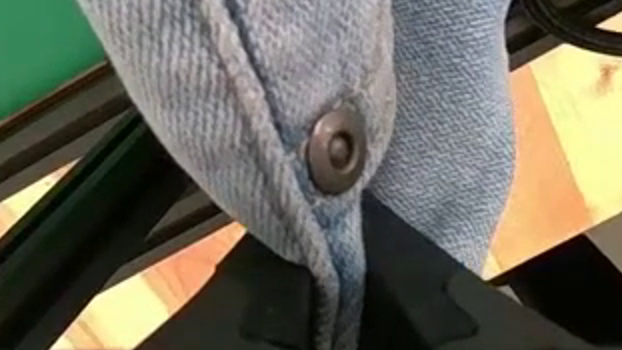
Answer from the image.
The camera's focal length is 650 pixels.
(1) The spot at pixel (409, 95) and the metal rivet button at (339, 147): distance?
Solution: roughly 1.7 inches
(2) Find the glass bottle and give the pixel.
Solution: not found
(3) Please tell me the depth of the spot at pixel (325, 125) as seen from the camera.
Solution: roughly 3.1 inches
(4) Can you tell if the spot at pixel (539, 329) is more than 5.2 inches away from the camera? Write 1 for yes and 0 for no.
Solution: 0
